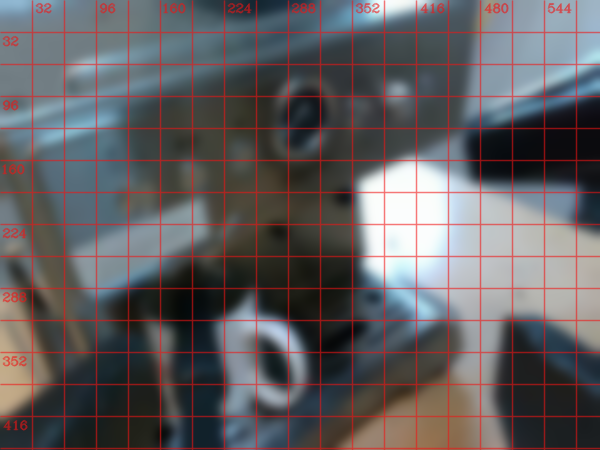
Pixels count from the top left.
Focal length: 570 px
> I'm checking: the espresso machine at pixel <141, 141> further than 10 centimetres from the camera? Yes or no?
Yes.
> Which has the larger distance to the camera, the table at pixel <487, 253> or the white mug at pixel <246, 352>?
The table.
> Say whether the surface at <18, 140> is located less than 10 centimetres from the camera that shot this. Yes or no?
No.
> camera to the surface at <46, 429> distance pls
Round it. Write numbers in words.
Eight centimetres.
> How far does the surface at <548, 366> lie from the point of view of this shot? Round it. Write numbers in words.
Ten centimetres.
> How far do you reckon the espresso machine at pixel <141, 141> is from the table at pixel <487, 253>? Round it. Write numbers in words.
Fifty-two centimetres.
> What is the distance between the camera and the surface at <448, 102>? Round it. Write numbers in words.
Forty centimetres.
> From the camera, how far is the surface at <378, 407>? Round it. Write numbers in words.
Fifty centimetres.
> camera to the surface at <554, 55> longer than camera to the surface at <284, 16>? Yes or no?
Yes.
